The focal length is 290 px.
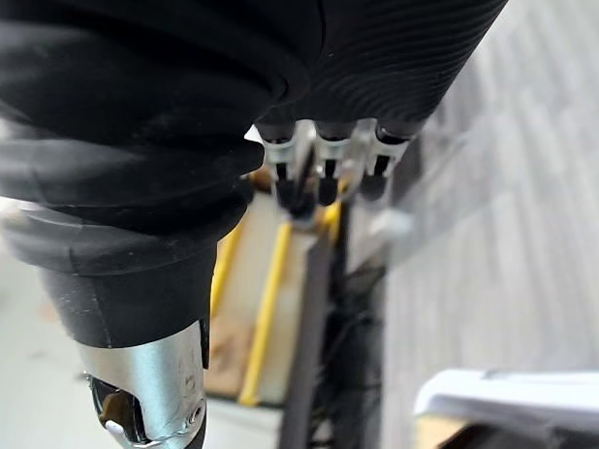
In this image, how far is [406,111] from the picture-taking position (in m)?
0.09

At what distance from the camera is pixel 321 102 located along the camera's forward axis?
8.3cm

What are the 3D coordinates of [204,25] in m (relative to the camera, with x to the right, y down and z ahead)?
(-0.014, -0.029, 0.044)

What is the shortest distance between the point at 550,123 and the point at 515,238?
32.7 centimetres

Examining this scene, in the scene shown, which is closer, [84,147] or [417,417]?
[84,147]

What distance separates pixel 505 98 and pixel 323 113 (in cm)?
121.3

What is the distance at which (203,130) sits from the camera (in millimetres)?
56

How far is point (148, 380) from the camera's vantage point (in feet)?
0.25

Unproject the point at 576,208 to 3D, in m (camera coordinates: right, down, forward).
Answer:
(0.657, -0.038, 0.710)

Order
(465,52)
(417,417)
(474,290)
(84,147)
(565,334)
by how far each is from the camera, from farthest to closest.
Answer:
(474,290)
(565,334)
(417,417)
(465,52)
(84,147)

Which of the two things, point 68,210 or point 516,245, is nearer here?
point 68,210

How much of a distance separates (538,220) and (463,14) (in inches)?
37.31

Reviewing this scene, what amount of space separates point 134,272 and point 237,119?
39 millimetres

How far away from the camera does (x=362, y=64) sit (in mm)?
68

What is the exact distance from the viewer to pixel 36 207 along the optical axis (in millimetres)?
57

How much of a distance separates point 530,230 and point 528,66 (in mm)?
537

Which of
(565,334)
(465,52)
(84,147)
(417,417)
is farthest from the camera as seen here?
(565,334)

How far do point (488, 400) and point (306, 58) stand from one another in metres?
0.30

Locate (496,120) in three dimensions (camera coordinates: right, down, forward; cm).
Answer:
(67.0, -35.0, 103.0)

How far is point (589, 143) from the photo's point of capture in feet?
2.35

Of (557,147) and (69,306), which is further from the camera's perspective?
(557,147)

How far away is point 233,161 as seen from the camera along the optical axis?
0.202 ft

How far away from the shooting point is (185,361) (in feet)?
0.26
